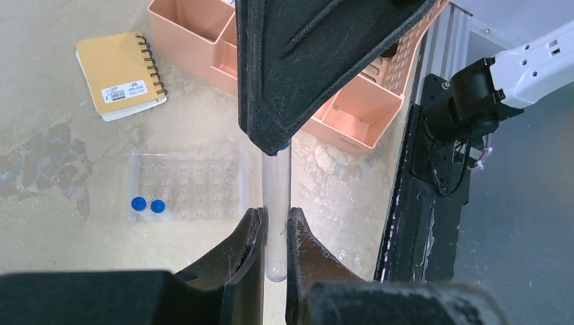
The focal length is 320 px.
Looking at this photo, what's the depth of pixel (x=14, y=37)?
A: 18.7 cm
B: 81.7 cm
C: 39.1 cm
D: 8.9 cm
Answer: C: 39.1 cm
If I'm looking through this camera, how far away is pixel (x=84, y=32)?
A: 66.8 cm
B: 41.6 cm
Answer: B: 41.6 cm
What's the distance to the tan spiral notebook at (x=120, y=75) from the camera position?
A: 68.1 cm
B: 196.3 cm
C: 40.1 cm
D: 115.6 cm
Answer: C: 40.1 cm
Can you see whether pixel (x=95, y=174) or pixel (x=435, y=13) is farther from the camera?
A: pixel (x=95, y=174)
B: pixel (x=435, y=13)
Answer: B: pixel (x=435, y=13)
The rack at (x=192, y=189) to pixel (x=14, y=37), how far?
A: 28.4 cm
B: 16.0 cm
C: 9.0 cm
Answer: A: 28.4 cm
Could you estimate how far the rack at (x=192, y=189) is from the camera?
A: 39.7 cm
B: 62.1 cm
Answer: A: 39.7 cm
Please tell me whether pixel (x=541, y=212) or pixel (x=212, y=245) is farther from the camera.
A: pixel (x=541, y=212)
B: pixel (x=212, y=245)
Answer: A: pixel (x=541, y=212)
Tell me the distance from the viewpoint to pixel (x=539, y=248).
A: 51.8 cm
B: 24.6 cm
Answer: A: 51.8 cm
